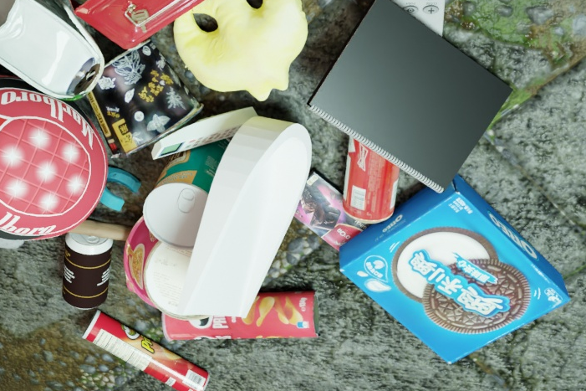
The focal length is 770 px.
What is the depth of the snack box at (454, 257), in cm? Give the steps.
Edges: (399, 206), (523, 325)
True size across the line of sight ≈ 23.1 cm
Size in the image = √((523 - 399)² + (325 - 206)²) = 172 px
Distance = focal length × true size / size in the image = 770 × 23.1 / 172 = 103.4 cm
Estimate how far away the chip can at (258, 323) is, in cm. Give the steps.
Edges: (162, 316), (315, 313)
True size across the line of sight ≈ 23.2 cm
Size in the image = √((315 - 162)² + (316 - 313)²) = 153 px
Distance = focal length × true size / size in the image = 770 × 23.2 / 153 = 116.8 cm
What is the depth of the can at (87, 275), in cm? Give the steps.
Edges: (89, 235), (81, 308)
True size across the line of sight ≈ 11.3 cm
Size in the image = √((89 - 81)² + (308 - 235)²) = 73 px
Distance = focal length × true size / size in the image = 770 × 11.3 / 73 = 119.2 cm
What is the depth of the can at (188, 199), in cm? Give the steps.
Edges: (221, 139), (183, 247)
True size across the line of sight ≈ 15.0 cm
Size in the image = √((221 - 183)² + (247 - 139)²) = 114 px
Distance = focal length × true size / size in the image = 770 × 15.0 / 114 = 101.3 cm
